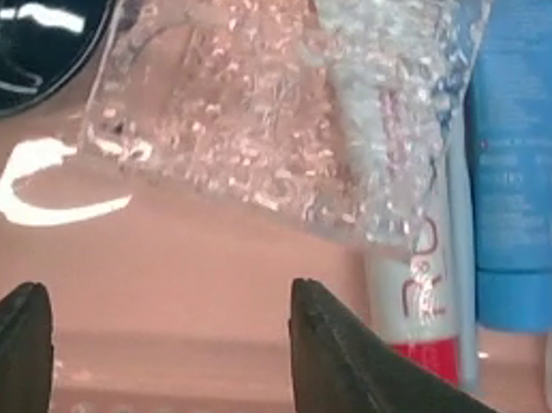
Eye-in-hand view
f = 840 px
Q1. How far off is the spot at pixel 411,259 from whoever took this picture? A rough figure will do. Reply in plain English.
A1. The camera depth at the spot at pixel 411,259 is 30 centimetres.

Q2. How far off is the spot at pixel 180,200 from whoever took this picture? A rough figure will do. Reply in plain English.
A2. The camera depth at the spot at pixel 180,200 is 33 centimetres.

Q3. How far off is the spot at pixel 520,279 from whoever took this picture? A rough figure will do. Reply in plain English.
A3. The camera depth at the spot at pixel 520,279 is 31 centimetres.

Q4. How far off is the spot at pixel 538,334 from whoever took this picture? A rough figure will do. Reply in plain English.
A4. The camera depth at the spot at pixel 538,334 is 34 centimetres.

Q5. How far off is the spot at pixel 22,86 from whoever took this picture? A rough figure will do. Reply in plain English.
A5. The camera depth at the spot at pixel 22,86 is 31 centimetres.

